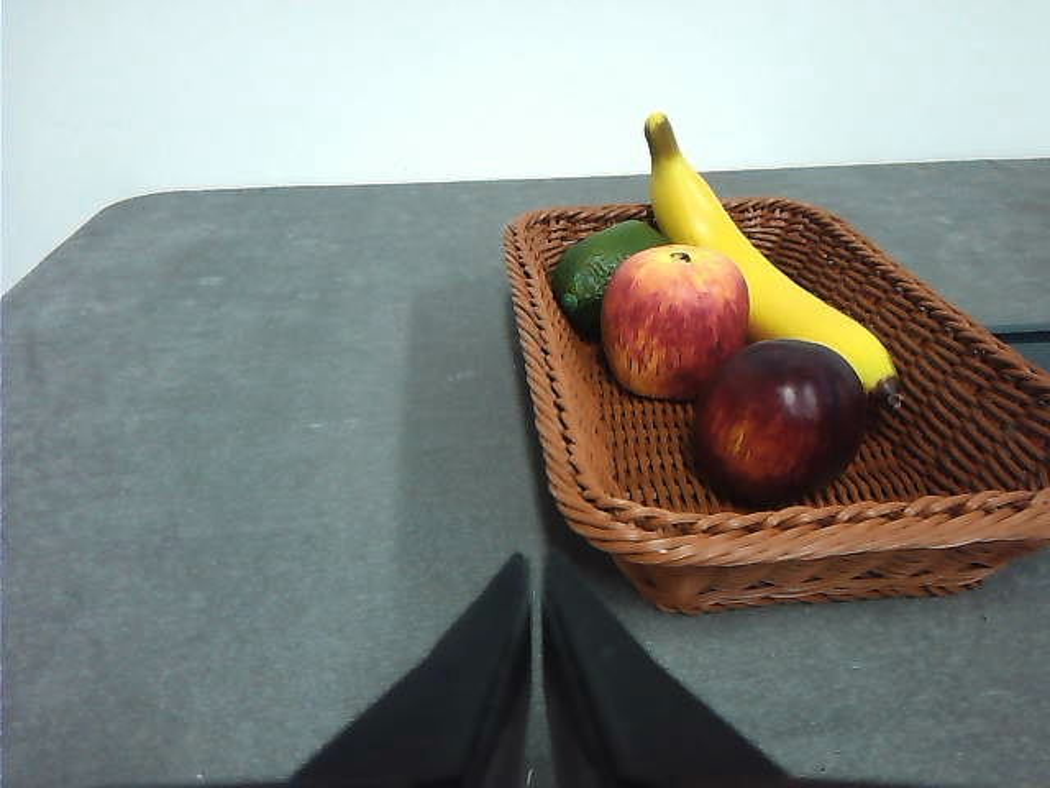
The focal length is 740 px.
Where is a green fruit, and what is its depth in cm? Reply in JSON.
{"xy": [584, 270], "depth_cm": 39.4}
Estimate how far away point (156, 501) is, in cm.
32.0
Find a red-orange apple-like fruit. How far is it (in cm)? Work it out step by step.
Location: (676, 302)
Edges: (675, 245), (675, 399)
Size in the image = 399 - 245 = 154 px
Physical size: about 7.2 cm
Distance = focal length * physical size / size in the image = 740 * 7.2 / 154 = 34.6 cm
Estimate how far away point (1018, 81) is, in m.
0.724
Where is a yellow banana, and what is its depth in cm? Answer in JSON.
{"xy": [686, 206], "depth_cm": 41.2}
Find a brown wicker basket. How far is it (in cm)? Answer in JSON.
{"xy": [913, 517], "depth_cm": 21.9}
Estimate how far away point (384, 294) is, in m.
0.498
